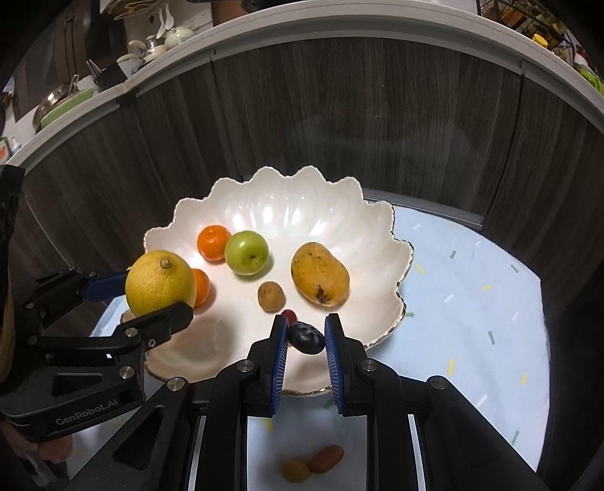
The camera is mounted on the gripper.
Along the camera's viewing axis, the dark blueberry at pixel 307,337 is 11.3 cm out.
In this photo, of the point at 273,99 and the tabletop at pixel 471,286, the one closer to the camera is the tabletop at pixel 471,286.
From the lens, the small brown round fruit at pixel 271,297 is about 21.3 cm away.
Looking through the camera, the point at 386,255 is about 20.6 cm away.
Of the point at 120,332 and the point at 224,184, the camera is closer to the point at 120,332.
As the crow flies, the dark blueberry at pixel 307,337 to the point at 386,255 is 12.7 cm.
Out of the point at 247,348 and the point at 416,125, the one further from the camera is the point at 416,125.
